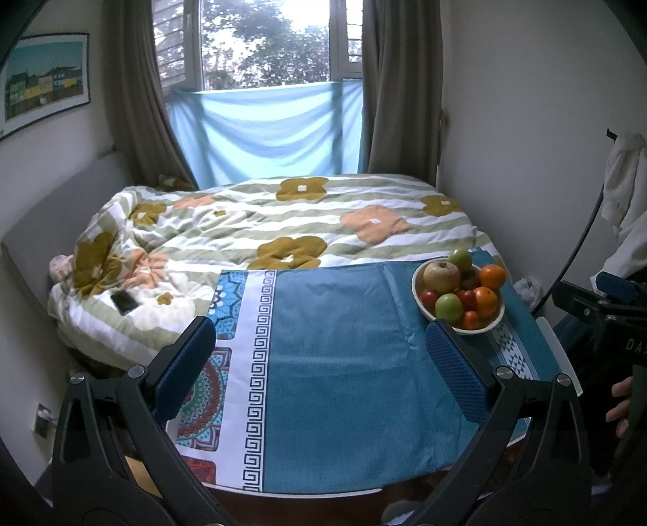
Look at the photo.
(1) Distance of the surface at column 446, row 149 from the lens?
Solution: about 134.7 centimeters
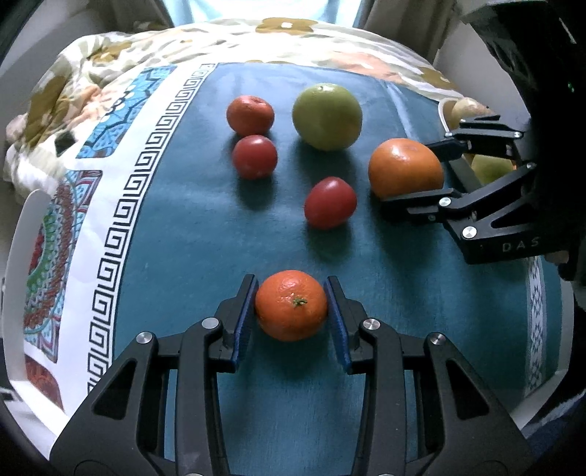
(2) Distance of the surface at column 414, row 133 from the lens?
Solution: about 20.3 centimeters
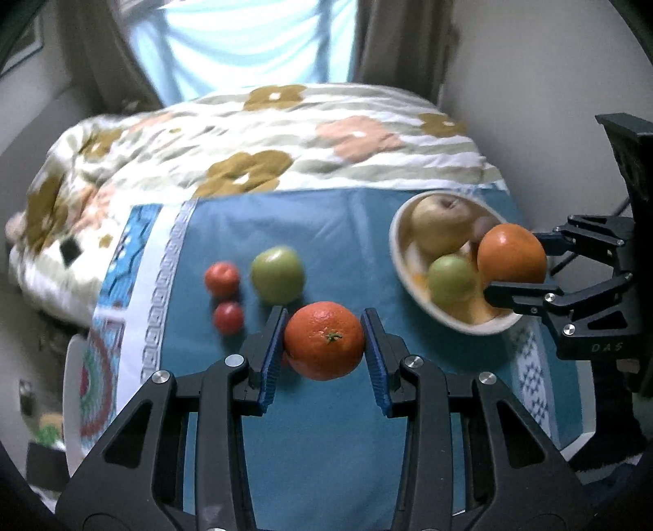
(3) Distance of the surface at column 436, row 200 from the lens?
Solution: about 26.0 centimeters
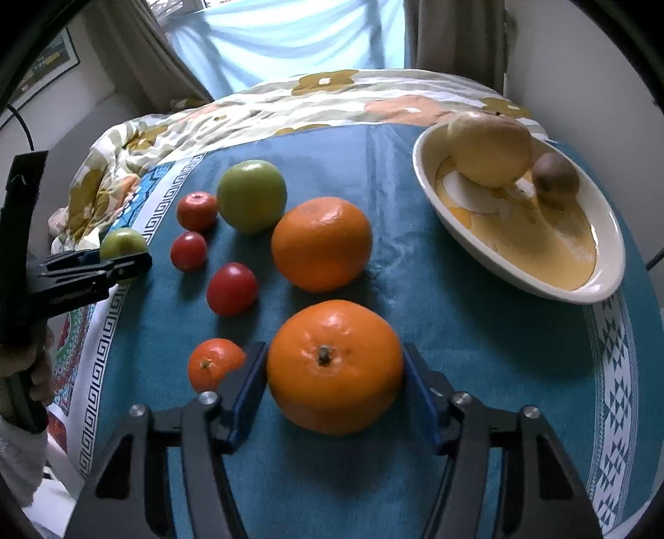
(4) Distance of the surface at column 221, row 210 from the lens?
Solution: about 16.4 centimeters
